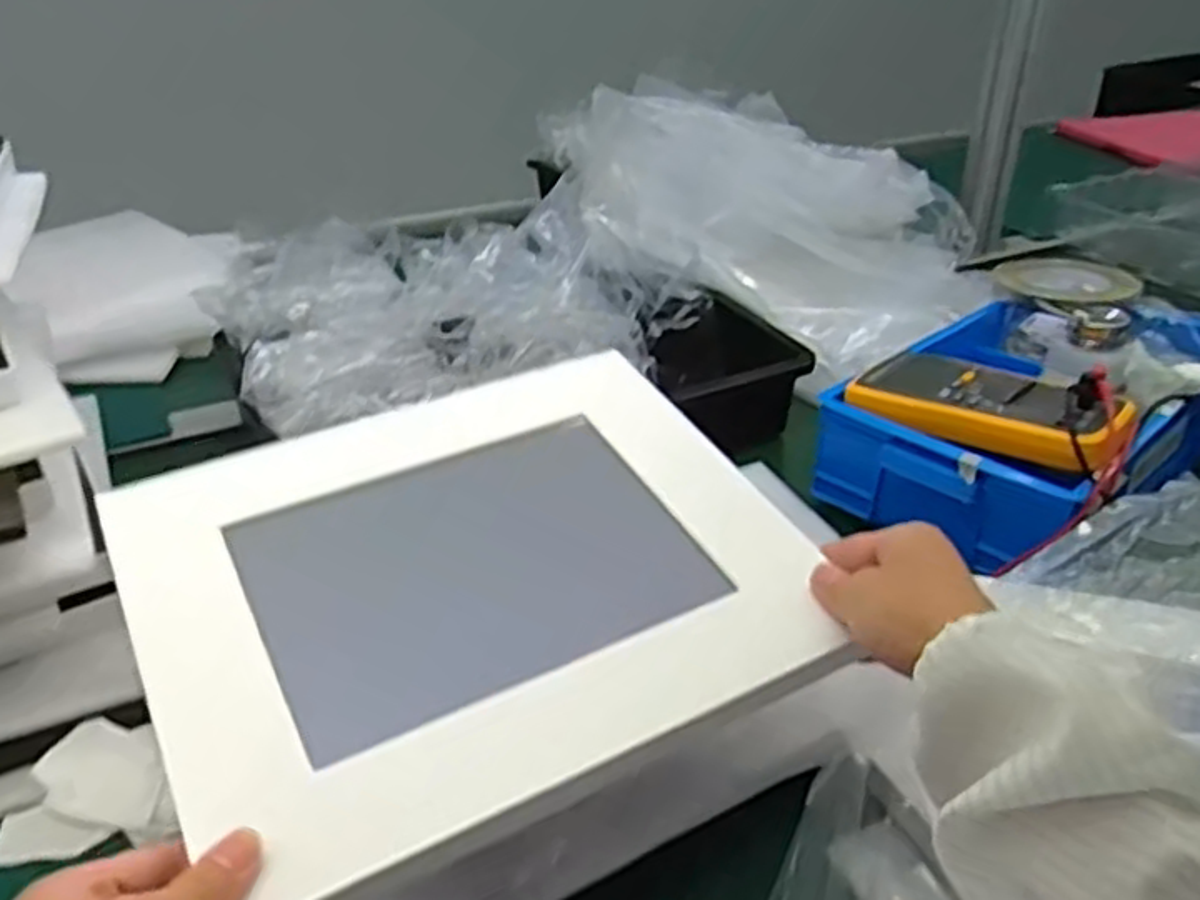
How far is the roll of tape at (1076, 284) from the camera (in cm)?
88.9
